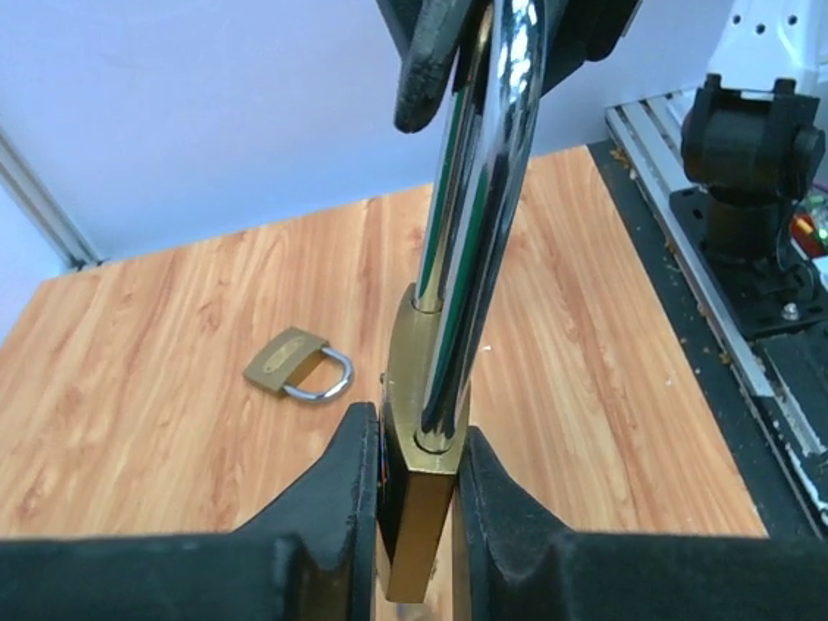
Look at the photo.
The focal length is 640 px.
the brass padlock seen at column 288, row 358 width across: 2 in
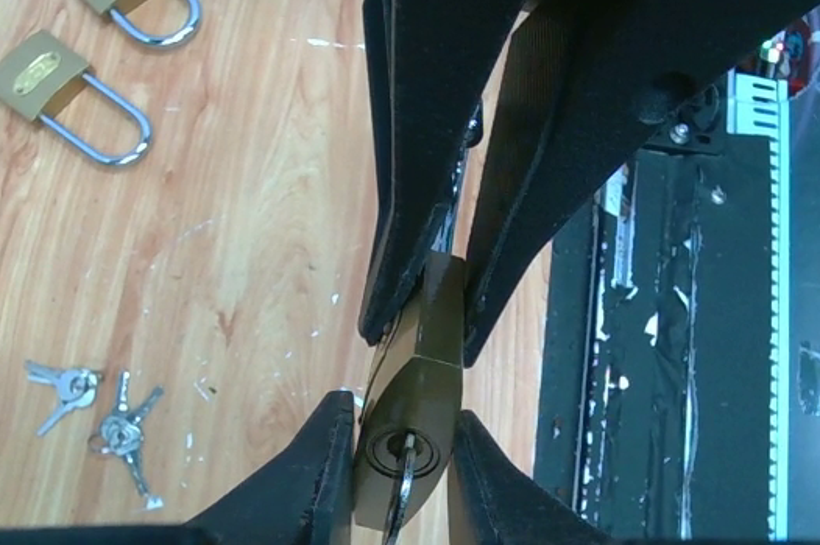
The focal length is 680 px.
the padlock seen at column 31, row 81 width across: 2 in
